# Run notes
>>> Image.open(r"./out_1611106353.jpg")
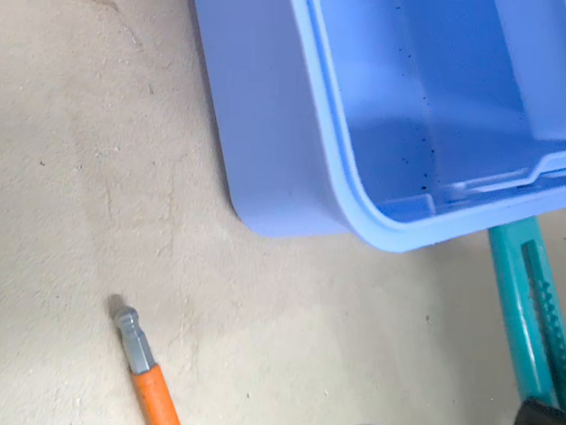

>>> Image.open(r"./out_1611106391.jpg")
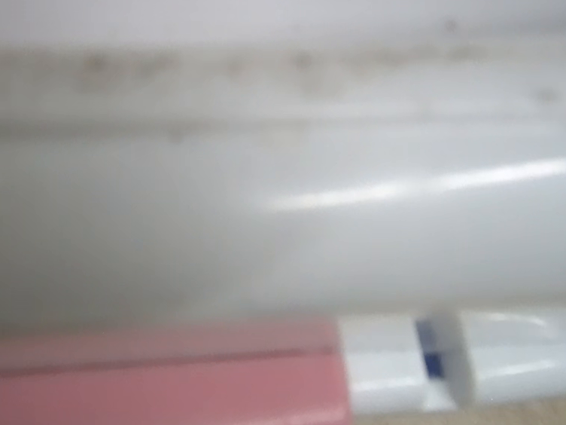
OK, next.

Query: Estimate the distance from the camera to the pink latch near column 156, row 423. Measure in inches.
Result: 2.5 inches.
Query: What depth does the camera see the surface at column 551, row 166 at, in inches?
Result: 2.0 inches.
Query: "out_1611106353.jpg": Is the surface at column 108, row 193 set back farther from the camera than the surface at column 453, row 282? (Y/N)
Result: N.
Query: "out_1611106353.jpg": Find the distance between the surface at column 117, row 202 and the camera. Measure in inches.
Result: 7.5 inches.
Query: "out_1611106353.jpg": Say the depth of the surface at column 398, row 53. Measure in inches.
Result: 11.7 inches.
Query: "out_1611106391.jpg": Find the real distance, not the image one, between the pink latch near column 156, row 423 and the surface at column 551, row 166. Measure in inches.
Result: 2.0 inches.
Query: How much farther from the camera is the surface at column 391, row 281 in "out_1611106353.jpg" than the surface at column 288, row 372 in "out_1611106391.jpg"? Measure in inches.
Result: 8.1 inches.
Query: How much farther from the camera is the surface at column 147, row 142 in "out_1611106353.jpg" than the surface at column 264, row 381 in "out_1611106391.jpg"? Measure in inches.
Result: 5.2 inches.
